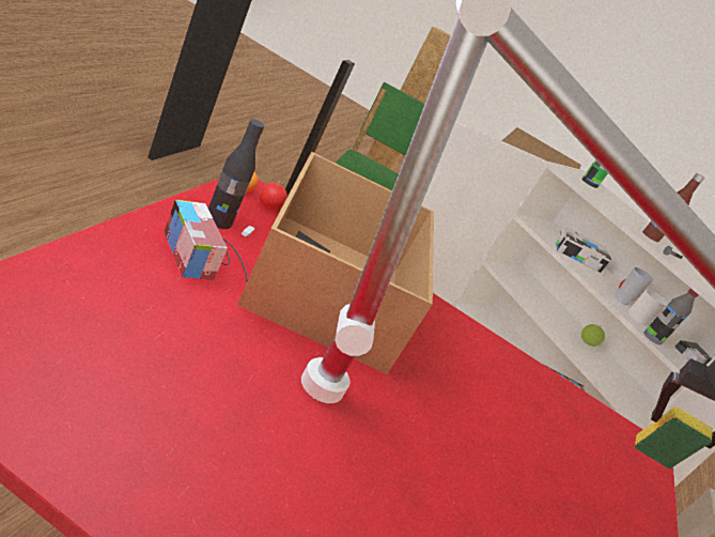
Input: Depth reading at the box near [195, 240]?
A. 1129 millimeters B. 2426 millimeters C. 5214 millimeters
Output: A. 1129 millimeters
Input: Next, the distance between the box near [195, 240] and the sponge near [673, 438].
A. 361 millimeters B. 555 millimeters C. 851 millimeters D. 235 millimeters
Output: C. 851 millimeters
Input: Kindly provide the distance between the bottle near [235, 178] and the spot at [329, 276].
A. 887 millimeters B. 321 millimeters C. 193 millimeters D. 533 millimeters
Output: B. 321 millimeters
